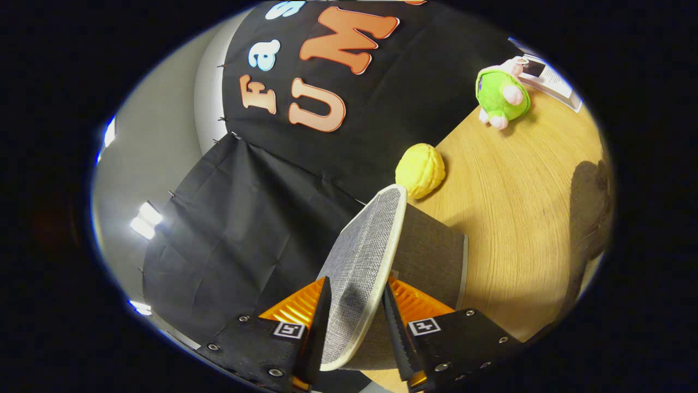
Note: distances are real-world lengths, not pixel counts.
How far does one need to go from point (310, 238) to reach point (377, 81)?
3.036 feet

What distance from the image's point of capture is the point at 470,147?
41.5cm

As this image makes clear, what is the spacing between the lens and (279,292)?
0.775 meters

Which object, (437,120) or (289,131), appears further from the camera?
(289,131)

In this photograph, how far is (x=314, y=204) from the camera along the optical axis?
3.310 feet

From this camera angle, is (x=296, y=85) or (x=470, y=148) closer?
(x=470, y=148)

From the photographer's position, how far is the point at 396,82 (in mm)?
529

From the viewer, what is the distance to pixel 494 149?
0.320 meters

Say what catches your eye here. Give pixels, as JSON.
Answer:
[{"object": "storage box", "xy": [433, 256]}, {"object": "worktop", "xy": [517, 207]}]

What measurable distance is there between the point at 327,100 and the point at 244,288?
1.191 metres

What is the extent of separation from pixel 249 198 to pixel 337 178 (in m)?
0.580

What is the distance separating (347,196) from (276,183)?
1.509 ft

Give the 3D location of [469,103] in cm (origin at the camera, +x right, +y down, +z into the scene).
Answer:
(44.4, -44.3, 47.7)

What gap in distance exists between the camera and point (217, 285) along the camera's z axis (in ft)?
2.258

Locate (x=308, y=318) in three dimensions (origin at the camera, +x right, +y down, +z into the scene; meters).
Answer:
(-0.027, 0.076, 0.081)

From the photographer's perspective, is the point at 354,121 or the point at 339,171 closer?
the point at 354,121

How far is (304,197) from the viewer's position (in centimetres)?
102.0

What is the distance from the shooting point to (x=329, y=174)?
1.140 meters
